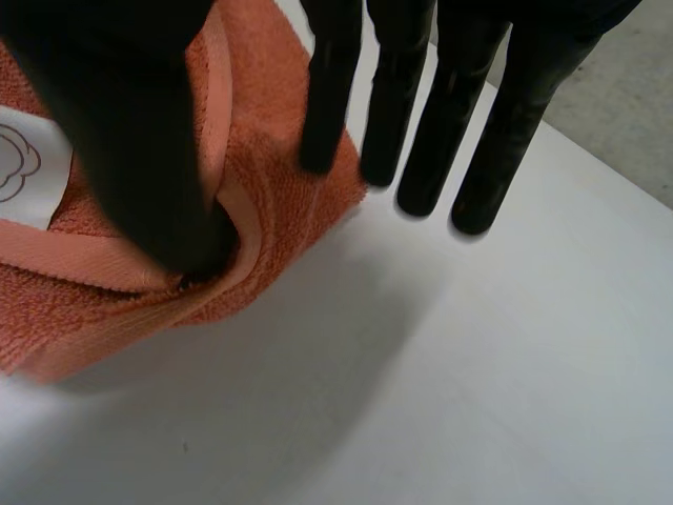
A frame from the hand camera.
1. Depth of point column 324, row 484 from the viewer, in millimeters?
approximately 139 mm
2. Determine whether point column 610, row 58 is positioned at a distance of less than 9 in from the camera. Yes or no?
no
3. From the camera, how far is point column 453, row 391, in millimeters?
approximately 180 mm
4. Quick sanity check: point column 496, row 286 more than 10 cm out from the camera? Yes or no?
yes
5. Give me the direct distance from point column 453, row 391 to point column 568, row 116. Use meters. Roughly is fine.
approximately 0.55 m
